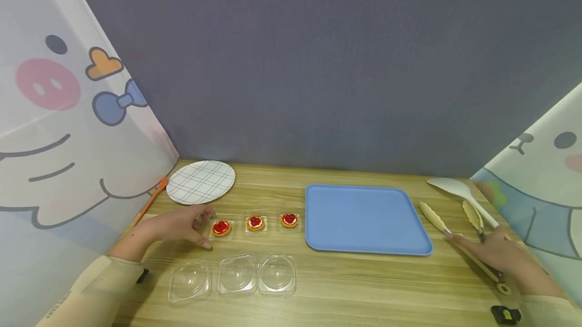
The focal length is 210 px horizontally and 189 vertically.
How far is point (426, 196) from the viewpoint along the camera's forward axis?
0.631 metres

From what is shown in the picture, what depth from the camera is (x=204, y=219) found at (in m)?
0.525

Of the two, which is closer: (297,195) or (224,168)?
(297,195)

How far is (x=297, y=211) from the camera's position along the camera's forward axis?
55.7 cm

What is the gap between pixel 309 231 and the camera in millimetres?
512

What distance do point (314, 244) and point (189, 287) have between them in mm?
279

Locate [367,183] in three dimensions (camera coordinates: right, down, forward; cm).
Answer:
(23.9, 7.1, 65.4)

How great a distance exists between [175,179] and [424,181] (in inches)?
31.37

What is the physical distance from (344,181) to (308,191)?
0.128m

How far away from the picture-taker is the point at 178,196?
589 millimetres

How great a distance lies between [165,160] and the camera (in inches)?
25.31

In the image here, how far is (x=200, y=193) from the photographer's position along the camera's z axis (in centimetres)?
59.9

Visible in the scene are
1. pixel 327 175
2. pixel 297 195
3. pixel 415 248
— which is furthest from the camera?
pixel 327 175

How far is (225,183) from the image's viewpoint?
0.632 m

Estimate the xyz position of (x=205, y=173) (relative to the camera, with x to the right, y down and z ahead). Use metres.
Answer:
(-0.282, 0.036, 0.666)

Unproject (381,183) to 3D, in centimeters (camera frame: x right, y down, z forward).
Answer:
(28.7, 7.1, 66.4)

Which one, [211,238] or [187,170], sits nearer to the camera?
[211,238]

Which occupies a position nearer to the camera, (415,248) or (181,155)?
(415,248)

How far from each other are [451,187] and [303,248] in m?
0.501

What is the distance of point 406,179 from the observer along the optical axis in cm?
68.3

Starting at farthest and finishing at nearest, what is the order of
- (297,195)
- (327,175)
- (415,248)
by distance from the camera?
(327,175)
(297,195)
(415,248)

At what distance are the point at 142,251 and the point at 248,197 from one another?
0.886 ft

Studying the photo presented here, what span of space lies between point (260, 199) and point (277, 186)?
0.230ft
